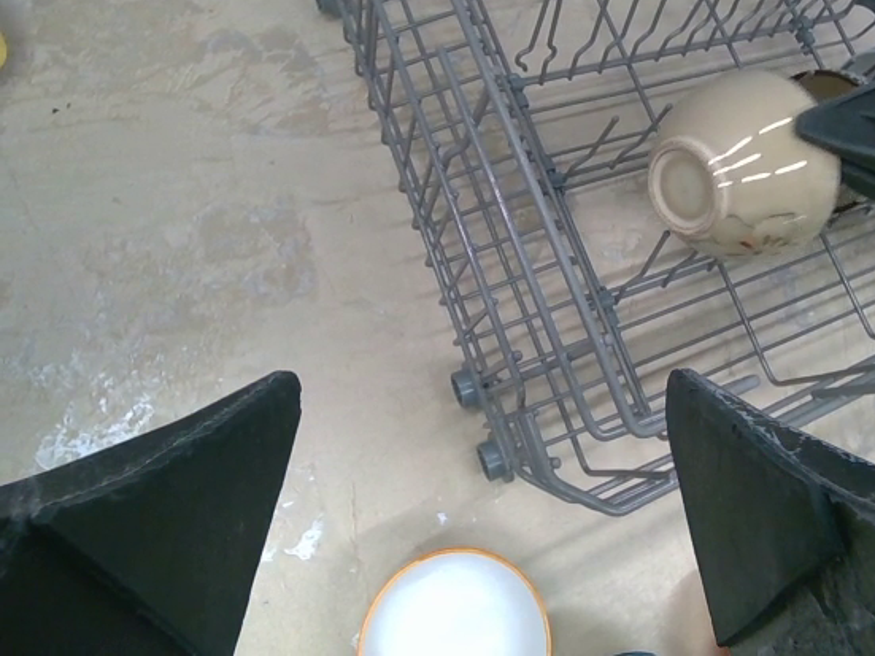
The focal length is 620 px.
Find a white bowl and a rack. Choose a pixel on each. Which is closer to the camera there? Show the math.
White bowl: pixel (461, 601), depth ≈ 39.4 cm
Rack: pixel (528, 51), depth ≈ 51.8 cm
Compare the depths: 39.4 < 51.8
Answer: white bowl
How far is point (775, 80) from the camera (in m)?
0.329
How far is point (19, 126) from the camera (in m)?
0.425
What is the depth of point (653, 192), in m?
0.360
